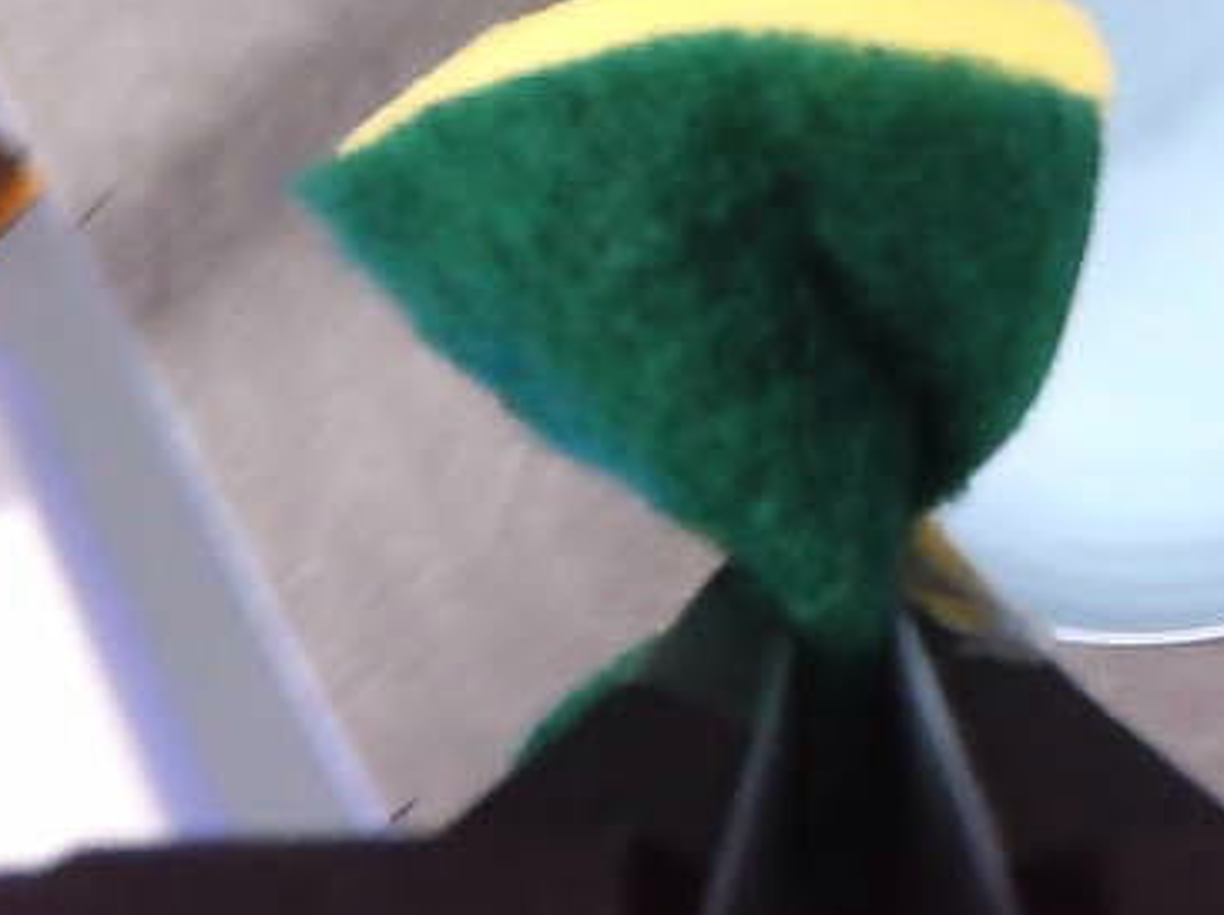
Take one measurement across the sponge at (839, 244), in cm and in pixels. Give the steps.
Physical span ≈ 4.2 cm
Edges: (537, 17), (1033, 390)
Span in the image = sqrt((1033 - 537)^2 + (390 - 17)^2) = 621 px
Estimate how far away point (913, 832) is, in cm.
9.7
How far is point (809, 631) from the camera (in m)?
0.105
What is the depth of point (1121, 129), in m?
0.342
